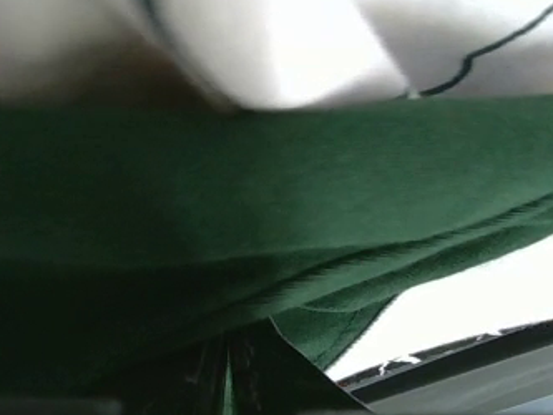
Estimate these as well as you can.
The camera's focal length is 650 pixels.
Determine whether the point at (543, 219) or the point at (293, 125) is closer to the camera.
The point at (293, 125) is closer.
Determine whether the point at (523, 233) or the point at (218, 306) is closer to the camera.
The point at (218, 306) is closer.
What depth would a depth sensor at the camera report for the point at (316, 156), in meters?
The depth is 0.101m.
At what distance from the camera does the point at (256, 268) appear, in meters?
Roughly 0.110m from the viewpoint.
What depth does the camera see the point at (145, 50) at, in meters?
Estimated at 0.095m.
